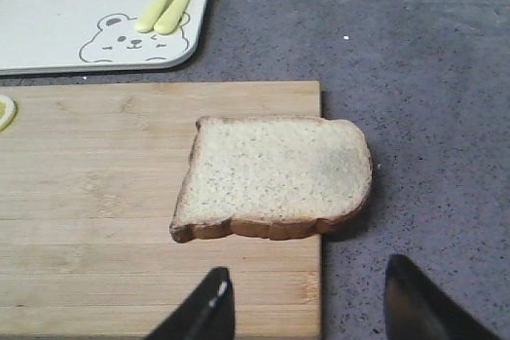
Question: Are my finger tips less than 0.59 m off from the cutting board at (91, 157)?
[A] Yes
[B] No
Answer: A

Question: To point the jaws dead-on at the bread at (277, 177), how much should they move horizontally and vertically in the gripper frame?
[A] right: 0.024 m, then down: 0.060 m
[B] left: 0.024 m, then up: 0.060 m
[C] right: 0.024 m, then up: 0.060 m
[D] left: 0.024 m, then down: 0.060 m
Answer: D

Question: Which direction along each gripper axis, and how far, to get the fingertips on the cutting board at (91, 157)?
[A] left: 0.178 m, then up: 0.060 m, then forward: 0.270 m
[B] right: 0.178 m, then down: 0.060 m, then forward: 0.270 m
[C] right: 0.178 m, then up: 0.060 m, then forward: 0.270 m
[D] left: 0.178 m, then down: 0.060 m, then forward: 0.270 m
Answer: D

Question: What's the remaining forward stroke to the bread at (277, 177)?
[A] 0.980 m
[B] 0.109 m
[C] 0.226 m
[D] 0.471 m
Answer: C

